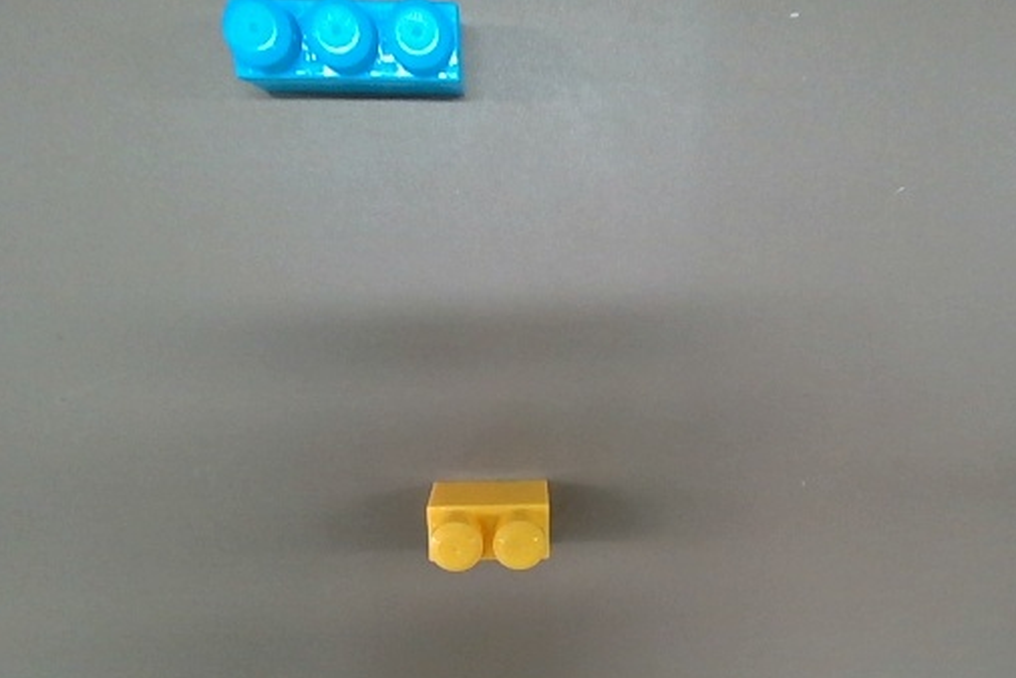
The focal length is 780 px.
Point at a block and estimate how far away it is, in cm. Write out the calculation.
Pixel: (487, 524)
Edge pixels: (427, 525), (550, 525)
Span in the image = 550 − 427 = 123 px
True span ≈ 6.2 cm
Distance = focal length × true span ÷ span in the image = 780 × 6.2 ÷ 123 = 39.3 cm
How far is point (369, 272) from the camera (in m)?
0.392
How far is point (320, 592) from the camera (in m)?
0.444
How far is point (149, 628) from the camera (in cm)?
44.0
